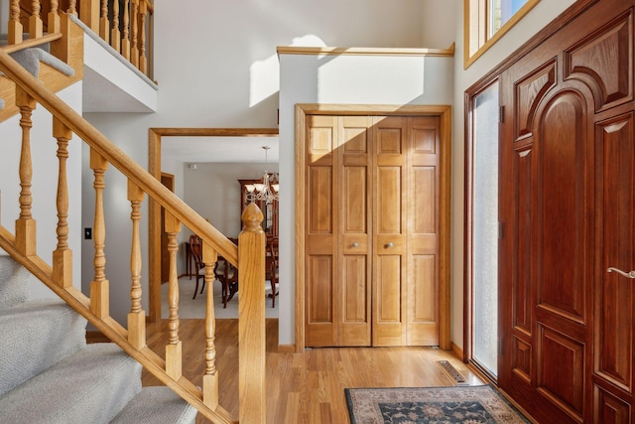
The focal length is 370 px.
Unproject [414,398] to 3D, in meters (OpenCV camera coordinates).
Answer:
(0.60, 1.16, 2.32)

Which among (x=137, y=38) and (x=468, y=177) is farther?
(x=137, y=38)

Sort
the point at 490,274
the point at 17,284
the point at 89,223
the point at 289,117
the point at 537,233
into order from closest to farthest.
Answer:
the point at 17,284 < the point at 537,233 < the point at 490,274 < the point at 289,117 < the point at 89,223

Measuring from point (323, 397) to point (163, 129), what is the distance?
9.52 feet

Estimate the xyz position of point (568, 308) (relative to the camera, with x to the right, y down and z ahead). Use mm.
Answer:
(1198, 460, 1786)

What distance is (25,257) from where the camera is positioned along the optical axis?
4.87 feet

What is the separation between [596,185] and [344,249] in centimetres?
188

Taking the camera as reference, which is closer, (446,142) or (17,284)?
(17,284)

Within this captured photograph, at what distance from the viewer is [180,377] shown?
1.45 metres

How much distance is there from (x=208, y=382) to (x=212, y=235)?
0.56m

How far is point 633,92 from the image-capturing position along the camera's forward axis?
143 cm

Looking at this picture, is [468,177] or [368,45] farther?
[368,45]

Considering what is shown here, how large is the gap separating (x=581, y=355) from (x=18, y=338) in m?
2.29

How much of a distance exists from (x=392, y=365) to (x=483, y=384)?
2.07ft

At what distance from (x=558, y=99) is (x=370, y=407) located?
1.96 meters

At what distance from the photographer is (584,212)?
1.68m

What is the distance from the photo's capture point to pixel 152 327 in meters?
3.71

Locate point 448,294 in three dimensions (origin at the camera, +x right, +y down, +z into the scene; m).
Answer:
(1.11, 0.69, 3.15)

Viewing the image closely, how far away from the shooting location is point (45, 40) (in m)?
2.21

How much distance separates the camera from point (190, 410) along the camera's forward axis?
4.69 feet

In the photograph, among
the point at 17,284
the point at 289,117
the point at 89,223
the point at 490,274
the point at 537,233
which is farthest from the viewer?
the point at 89,223

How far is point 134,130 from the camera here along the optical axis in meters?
3.77

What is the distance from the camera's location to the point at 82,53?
98.1 inches
